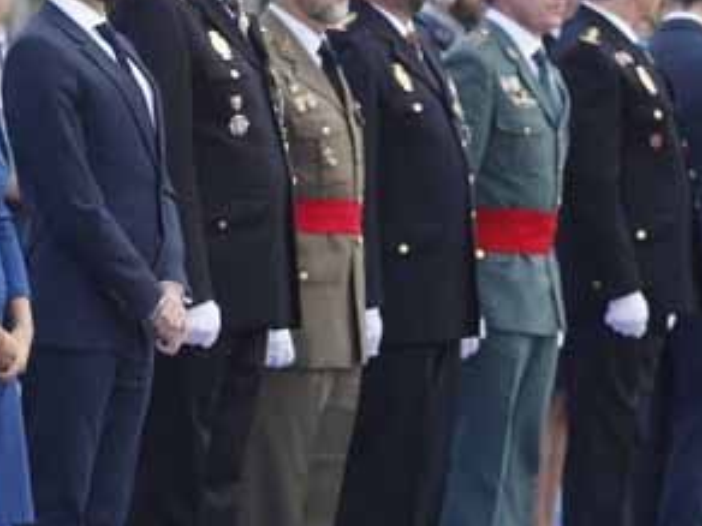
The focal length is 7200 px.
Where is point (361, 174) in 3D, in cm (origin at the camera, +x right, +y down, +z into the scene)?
(3, -22, 1753)

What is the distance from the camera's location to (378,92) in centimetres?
1788

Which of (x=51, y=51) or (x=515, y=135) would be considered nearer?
(x=51, y=51)

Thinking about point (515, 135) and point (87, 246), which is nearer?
point (87, 246)

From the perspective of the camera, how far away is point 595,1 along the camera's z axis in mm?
19801

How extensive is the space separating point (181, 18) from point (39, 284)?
98 centimetres

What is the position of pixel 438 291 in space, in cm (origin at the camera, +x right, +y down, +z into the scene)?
(22, 7, 1798)

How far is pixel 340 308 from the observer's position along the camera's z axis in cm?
1727

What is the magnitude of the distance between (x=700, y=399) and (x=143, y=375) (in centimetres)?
537

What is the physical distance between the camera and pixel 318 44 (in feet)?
57.6

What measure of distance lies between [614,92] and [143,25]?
3382 mm

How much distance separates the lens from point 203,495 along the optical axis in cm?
1660

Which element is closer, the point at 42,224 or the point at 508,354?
the point at 42,224

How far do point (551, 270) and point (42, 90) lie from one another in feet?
12.3

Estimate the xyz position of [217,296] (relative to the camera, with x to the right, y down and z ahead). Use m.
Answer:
(-0.30, 0.08, 16.44)

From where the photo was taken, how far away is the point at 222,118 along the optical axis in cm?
1641

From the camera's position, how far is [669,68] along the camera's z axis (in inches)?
827

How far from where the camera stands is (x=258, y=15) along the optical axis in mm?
17631

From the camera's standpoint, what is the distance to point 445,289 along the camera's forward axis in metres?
18.0

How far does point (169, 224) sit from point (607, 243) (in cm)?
364

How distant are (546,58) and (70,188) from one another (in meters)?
3.94
